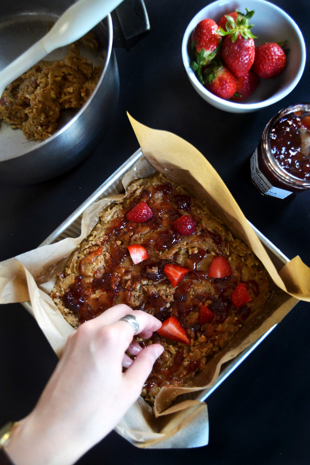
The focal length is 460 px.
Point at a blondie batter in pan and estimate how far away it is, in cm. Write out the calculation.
Location: (166, 276)
Edge pixels: (95, 226), (238, 328)
Size in pixels = √((238 - 95)² + (328 - 226)²) = 176 px
Physical size ≈ 17.8 cm
Distance from the camera = focal length · physical size / size in pixels = 460 · 17.8 / 176 = 46.5 cm
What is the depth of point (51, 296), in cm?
46.6
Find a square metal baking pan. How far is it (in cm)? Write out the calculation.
Location: (117, 188)
Edge pixels: (90, 197), (258, 343)
Size in pixels = √((258 - 90)² + (343 - 197)²) = 223 px
Physical size ≈ 21.6 cm
Distance from the camera = focal length · physical size / size in pixels = 460 · 21.6 / 223 = 44.6 cm
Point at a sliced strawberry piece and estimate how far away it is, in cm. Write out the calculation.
Location: (174, 330)
Edge pixels: (162, 323), (190, 342)
Size in pixels = √((190 - 162)² + (342 - 323)²) = 34 px
Physical size ≈ 3.3 cm
Distance from the camera = focal length · physical size / size in pixels = 460 · 3.3 / 34 = 44.6 cm
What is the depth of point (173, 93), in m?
0.512
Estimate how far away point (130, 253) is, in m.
0.466
